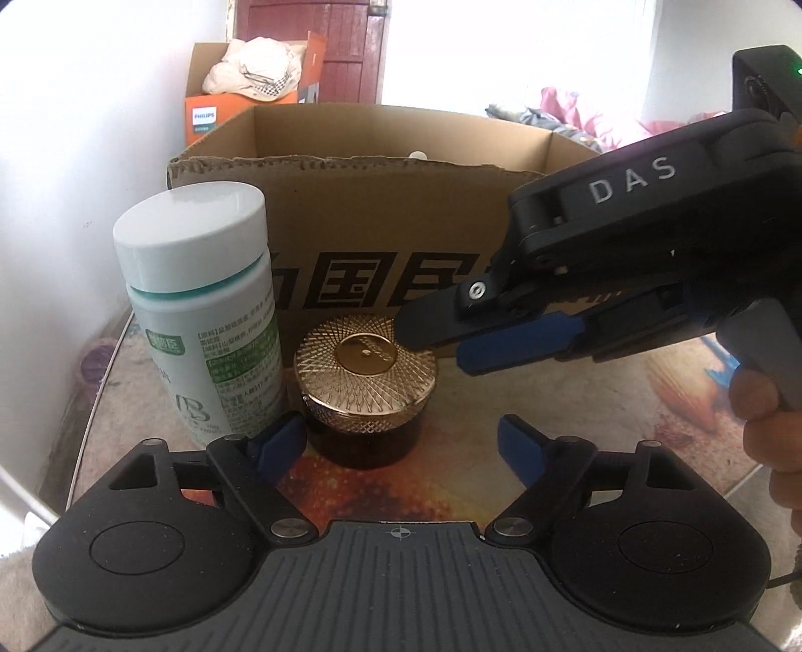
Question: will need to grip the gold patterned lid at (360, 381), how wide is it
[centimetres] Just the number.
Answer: 5.1

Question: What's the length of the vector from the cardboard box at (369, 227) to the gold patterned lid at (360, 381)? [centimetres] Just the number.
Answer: 6.1

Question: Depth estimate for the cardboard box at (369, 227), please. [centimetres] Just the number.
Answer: 14.6

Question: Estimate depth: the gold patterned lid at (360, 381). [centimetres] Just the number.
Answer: 13.1

